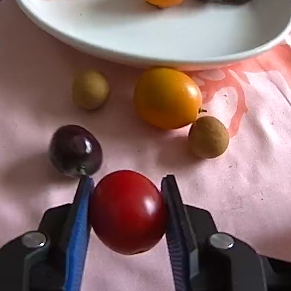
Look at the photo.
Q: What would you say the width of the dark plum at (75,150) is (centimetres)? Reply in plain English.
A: The breadth of the dark plum at (75,150) is about 2.8 centimetres.
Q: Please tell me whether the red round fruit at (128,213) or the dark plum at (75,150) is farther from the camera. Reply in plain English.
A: Looking at the red round fruit at (128,213) and the dark plum at (75,150), the one further back is the dark plum.
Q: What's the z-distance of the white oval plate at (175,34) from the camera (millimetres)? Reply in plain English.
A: Looking through the camera, the white oval plate at (175,34) is about 229 millimetres away.
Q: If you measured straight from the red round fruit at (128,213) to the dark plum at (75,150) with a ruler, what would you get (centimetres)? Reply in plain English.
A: The distance of the red round fruit at (128,213) from the dark plum at (75,150) is about 6.1 centimetres.
